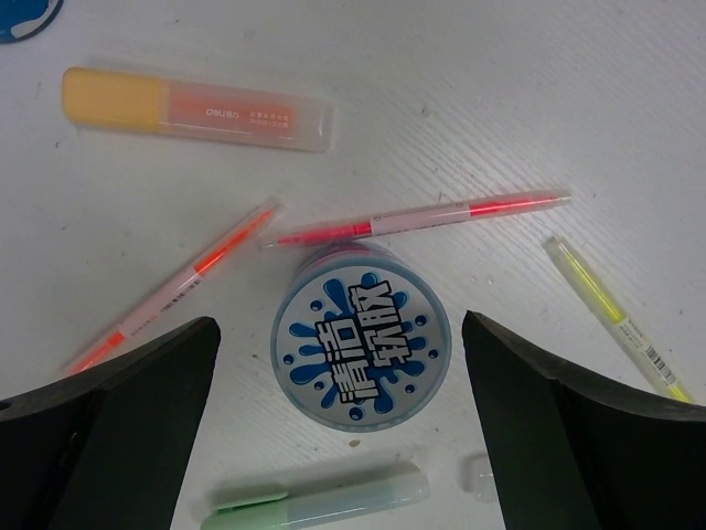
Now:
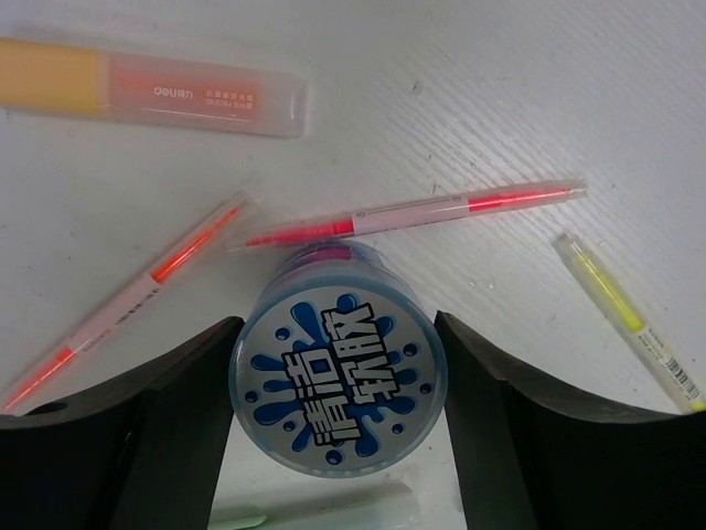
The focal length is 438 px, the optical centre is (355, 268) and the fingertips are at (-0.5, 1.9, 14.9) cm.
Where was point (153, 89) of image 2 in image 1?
[206, 111]
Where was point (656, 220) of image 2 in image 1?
[633, 225]
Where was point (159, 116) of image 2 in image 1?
[208, 133]
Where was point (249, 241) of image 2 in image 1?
[281, 239]
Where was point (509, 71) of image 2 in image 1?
[502, 98]
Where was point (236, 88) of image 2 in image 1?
[274, 110]
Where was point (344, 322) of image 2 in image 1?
[366, 296]
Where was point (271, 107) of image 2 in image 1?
[303, 126]
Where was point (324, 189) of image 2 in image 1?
[346, 196]
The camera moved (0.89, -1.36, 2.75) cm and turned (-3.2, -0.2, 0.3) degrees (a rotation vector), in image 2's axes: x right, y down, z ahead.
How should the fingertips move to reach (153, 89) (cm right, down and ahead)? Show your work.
Same point in image 1: (206, 111)
Lens distortion: small
Without the rotation = (206, 111) rotated by (3.2, 0.2, -0.3) degrees = (204, 84)
Parallax in x = 204 - 153 = 51 px
Pixels from centre = 204 - 355 = -151 px
Depth = (focal length * move right - pixels from centre * move ahead) / parallax = (438 * 0.89 - (-151) * 2.75) / 51 = (389.82 - (-415.25)) / 51 = 805.07 / 51 = 15.8 cm
Right of the camera = (x - centre x) * depth / focal length = (153 - 355) * 15.8 / 438 = -7.3 cm
Down from the camera = (y - centre y) * depth / focal length = (89 - 268) * 15.8 / 438 = -6.5 cm
From the fingertips = (right, down, depth) - fingertips = (-7.3, -6.5, 15.8) - (-0.5, 1.9, 14.9) = (-6.8, -8.4, 0.9) cm
Between the fingers? no
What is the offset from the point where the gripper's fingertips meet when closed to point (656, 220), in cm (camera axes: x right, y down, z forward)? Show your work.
Same point in image 1: (633, 225)
Lens distortion: small
Without the rotation = (633, 225) rotated by (3.2, 0.2, -0.3) degrees = (637, 199)
Parallax in y = 199 - 220 = -21 px
Pixels from centre = 199 - 268 = -69 px
Depth = (focal length * move down - pixels from centre * move ahead) / parallax = (438 * (-1.36) - (-69) * 2.75) / (-21) = (-595.68 - (-189.75)) / (-21) = -405.93 / (-21) = 19.3 cm
Right of the camera ~ 13.5 cm
Down from the camera ~ -2.1 cm
From the fingertips = (right, down, depth) - fingertips = (13.5, -2.1, 19.3) - (-0.5, 1.9, 14.9) = (14.0, -4.0, 4.4) cm
Between the fingers? no
